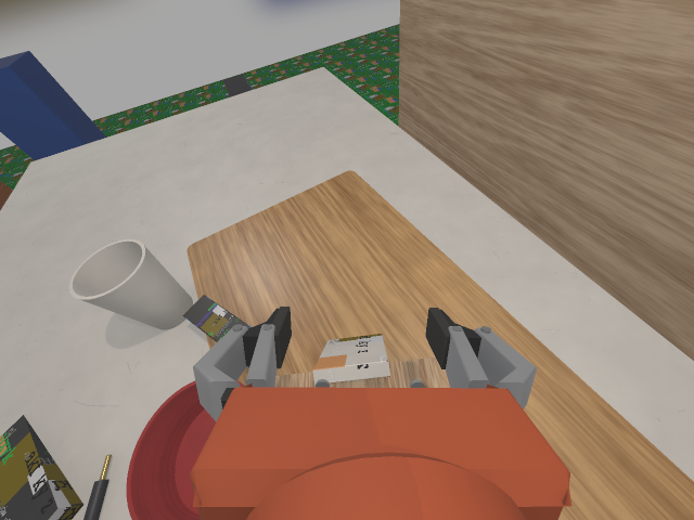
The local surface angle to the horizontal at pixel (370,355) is 54 degrees.
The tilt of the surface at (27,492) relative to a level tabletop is 9 degrees.
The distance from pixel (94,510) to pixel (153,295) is 17.3 cm.
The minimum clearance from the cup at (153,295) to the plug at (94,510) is 11.6 cm.
